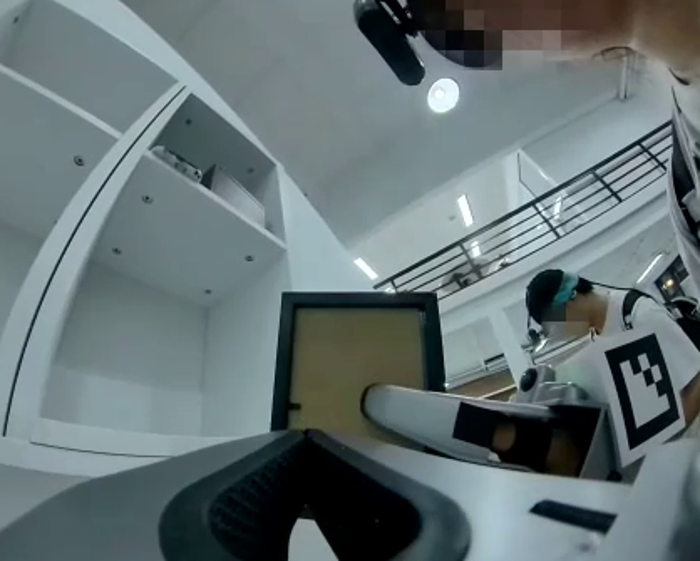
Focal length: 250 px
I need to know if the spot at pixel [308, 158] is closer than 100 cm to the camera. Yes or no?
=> no
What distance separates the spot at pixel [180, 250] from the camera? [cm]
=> 35.3
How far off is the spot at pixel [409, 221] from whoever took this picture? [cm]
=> 432.1
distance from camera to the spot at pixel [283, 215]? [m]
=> 0.481
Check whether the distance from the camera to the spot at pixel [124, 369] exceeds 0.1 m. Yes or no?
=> yes
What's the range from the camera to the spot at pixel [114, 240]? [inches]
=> 11.5
